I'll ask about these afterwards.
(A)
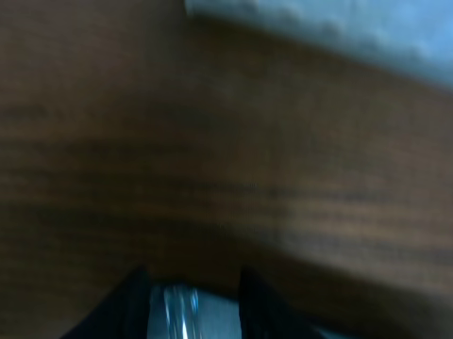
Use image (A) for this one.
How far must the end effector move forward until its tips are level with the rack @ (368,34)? ~0.110 m
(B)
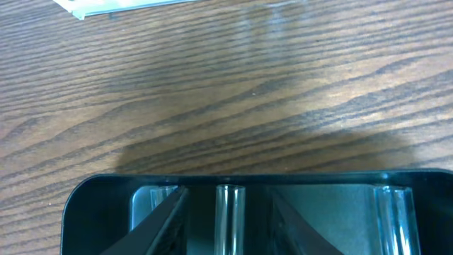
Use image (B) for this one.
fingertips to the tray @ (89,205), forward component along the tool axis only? ~0.009 m
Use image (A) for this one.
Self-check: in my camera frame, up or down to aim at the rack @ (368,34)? up
